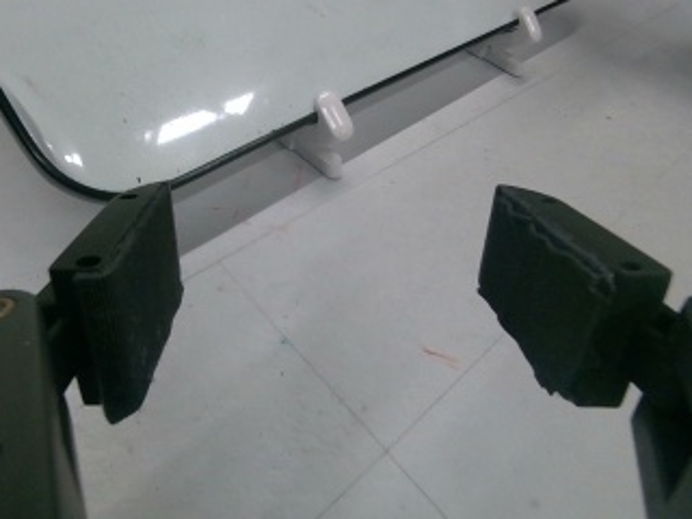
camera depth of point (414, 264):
20.3cm
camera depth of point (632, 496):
16.0cm
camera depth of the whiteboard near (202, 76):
17.3cm
